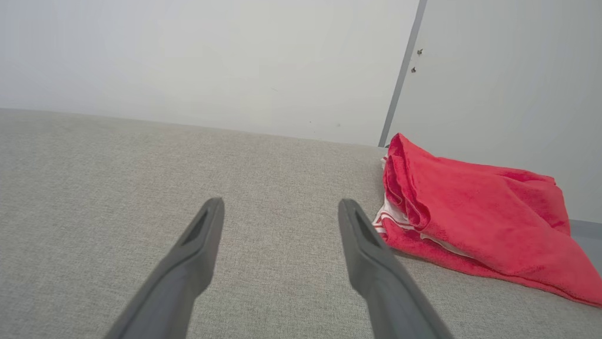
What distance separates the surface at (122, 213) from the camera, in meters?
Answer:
0.270 m
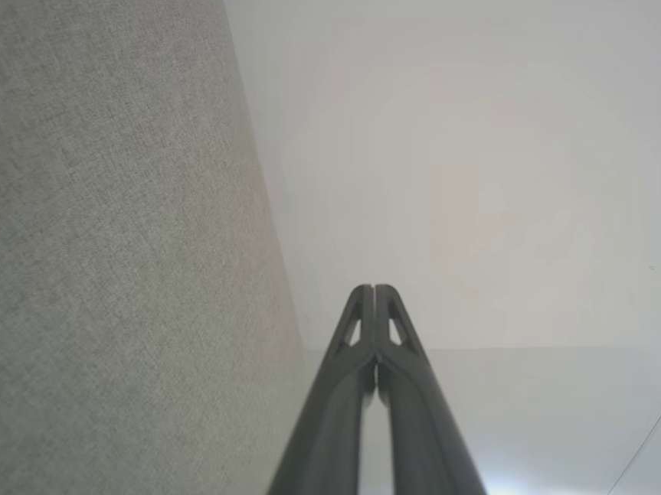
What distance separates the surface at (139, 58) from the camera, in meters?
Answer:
0.211 m
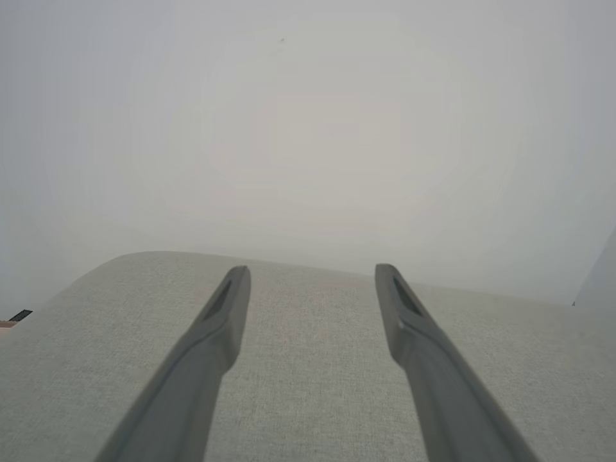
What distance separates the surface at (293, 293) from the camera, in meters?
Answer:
0.399 m
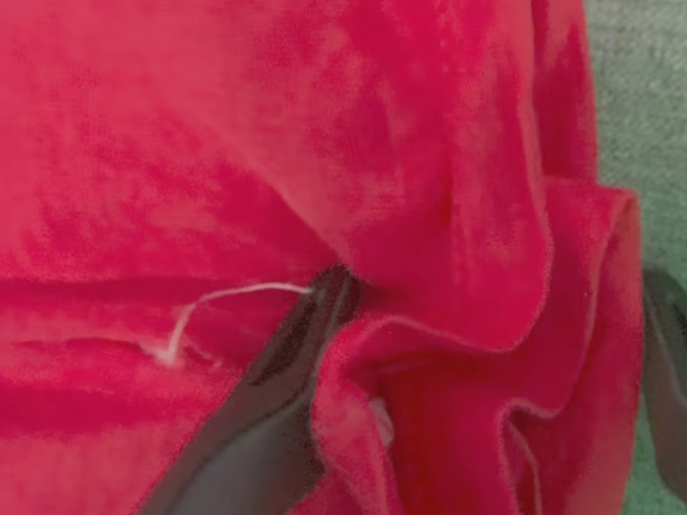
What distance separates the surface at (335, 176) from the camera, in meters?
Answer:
0.090 m
